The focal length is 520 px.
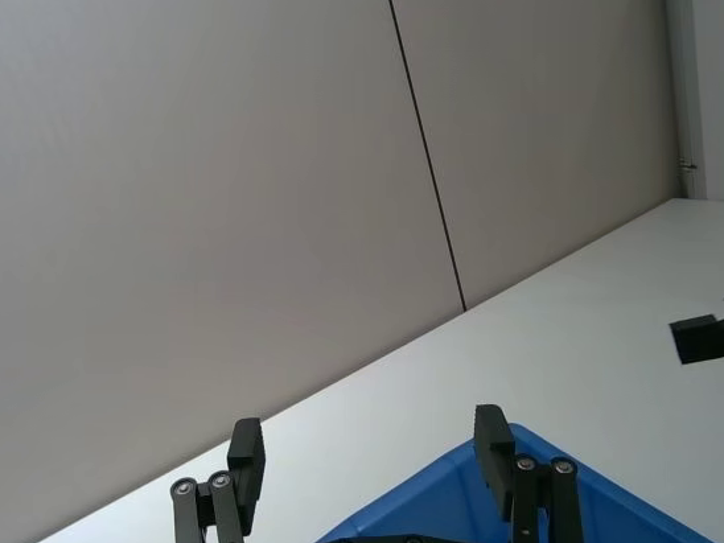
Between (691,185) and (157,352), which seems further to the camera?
(691,185)

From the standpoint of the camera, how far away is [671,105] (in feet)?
2.585

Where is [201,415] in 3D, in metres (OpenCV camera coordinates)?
(-0.163, 0.146, 0.525)

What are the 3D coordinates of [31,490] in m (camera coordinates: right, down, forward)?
(-0.296, 0.197, 0.457)

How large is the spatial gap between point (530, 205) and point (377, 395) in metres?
0.335

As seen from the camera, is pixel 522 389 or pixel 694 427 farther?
pixel 522 389

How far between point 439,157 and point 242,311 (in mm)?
286

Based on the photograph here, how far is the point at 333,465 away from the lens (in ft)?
1.514

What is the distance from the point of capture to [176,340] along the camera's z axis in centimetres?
49.9

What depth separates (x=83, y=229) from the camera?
0.441m

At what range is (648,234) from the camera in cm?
73.6

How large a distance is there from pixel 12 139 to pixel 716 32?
0.837 m

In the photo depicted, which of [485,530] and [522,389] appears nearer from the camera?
[485,530]

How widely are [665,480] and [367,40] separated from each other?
0.468m

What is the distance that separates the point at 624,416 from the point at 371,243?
0.295m

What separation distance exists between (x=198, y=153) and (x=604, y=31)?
565 mm

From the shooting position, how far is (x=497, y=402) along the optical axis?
0.485 metres

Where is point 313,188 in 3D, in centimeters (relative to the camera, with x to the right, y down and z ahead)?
(-5.1, -8.7, 54.1)

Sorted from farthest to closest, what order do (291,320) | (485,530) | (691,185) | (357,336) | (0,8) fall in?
(691,185), (357,336), (291,320), (0,8), (485,530)

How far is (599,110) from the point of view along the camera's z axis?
719 millimetres

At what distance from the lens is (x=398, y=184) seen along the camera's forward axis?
0.590 m

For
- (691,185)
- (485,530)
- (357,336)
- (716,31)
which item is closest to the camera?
(485,530)

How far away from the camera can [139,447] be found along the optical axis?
1.636 feet
